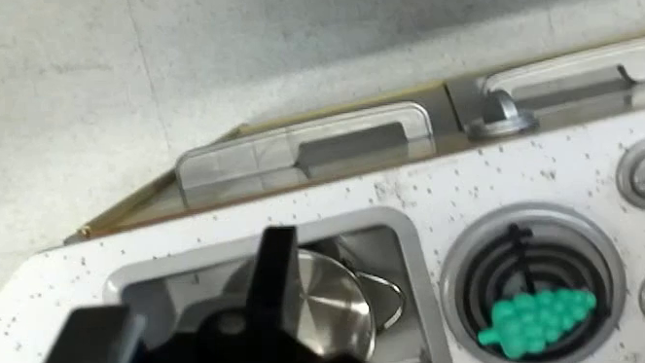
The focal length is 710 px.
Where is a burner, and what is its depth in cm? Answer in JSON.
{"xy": [532, 250], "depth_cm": 52.4}
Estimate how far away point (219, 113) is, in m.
1.133
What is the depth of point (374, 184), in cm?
52.8
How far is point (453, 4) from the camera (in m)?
1.053
